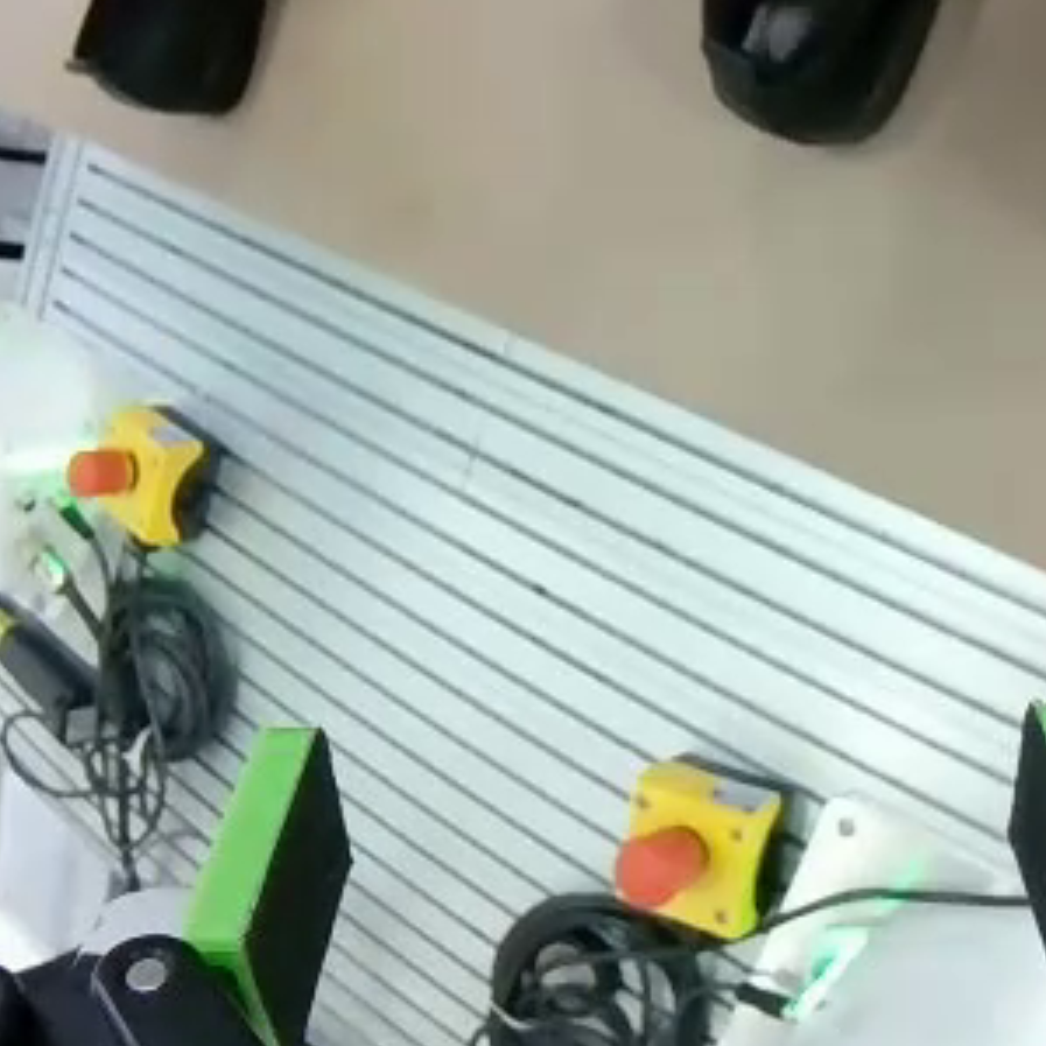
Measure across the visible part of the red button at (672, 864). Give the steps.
True span ≈ 4.9 cm
Edges: (616, 880), (707, 855)
Apparent span = √((707 − 616)² + (880 − 855)²) = 94 px
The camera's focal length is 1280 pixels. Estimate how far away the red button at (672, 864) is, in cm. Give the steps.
Depth = focal length × true span / apparent span = 1280 × 4.9 / 94 = 66.7 cm
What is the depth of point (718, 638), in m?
0.703
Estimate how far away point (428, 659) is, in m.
0.809
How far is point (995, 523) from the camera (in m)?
0.494
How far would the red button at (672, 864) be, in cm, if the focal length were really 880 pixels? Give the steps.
Depth = focal length × true span / apparent span = 880 × 4.9 / 94 = 45.9 cm
